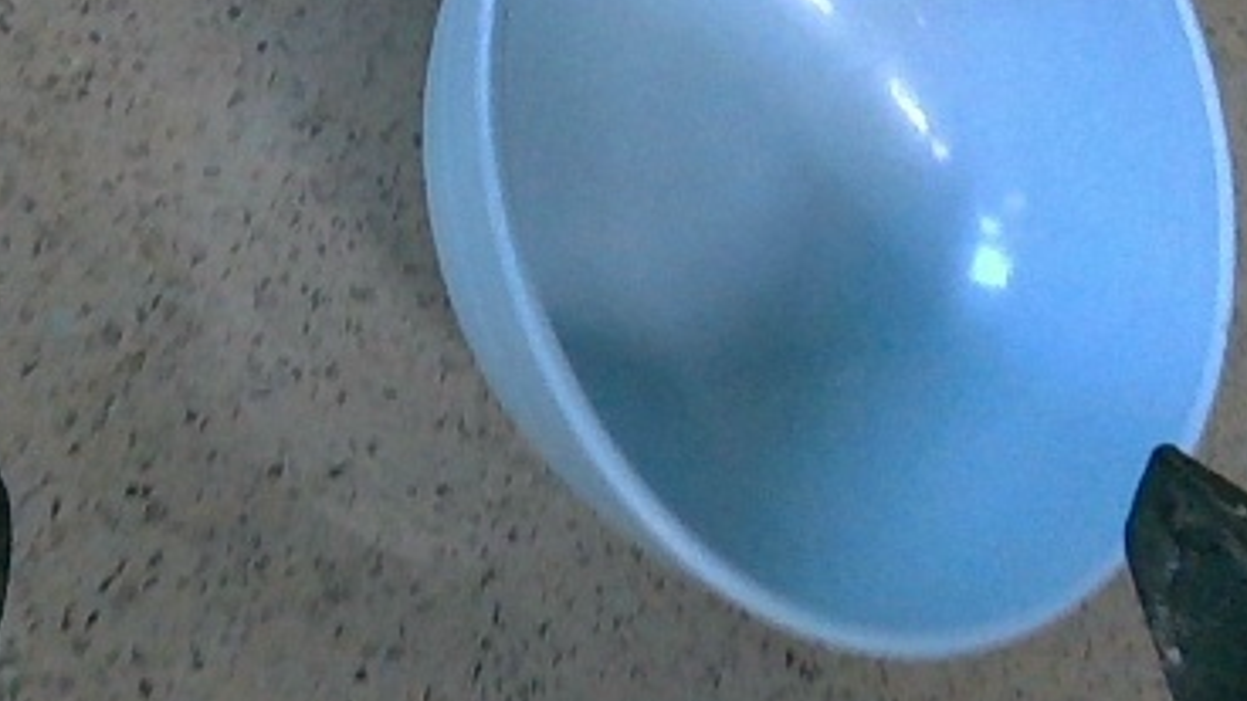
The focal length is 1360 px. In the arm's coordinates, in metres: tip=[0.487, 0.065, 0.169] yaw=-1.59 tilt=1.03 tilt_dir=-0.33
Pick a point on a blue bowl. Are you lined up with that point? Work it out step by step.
Blue bowl: at (842, 157)
Where the gripper would land if it went straight down: (133, 636)
Gap right in the image ≈ 0.102 m
Gap up in the image ≈ 0.082 m
Image right, in the arm's axes = (cos(yaw), sin(yaw)) = (cos(-1.59), sin(-1.59)) = (-0.019, -1.000)
Image up, in the arm's axes = (-sin(yaw), cos(yaw)) = (1.000, -0.019)
Move = gap right × image right + gap up × image up = 0.102 × (-0.019, -1.000) + 0.082 × (1.000, -0.019) = (0.080, -0.104) m
Target = tip + move = (0.487, 0.065) + (0.080, -0.104) = (0.567, -0.039) m
Distance to move = √(0.080² + (-0.104)²) = 0.131 m
Lined up (within 0.02 m)? 0.131 ≥ 0.02, so no
